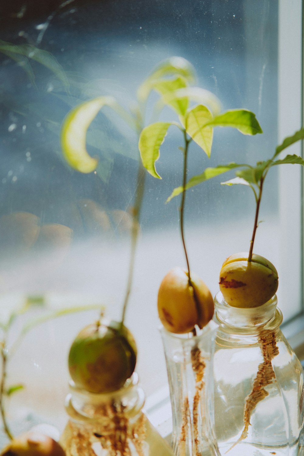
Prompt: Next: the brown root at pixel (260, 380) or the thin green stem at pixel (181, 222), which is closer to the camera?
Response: thin green stem

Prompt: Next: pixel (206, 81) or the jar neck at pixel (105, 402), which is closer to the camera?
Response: jar neck at pixel (105, 402)

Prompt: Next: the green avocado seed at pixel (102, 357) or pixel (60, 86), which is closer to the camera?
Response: green avocado seed at pixel (102, 357)

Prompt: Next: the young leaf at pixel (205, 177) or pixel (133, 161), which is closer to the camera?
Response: young leaf at pixel (205, 177)

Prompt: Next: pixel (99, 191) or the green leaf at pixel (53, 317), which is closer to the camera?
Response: green leaf at pixel (53, 317)

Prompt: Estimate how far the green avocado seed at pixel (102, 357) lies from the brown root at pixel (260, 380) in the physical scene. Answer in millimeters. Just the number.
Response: 152

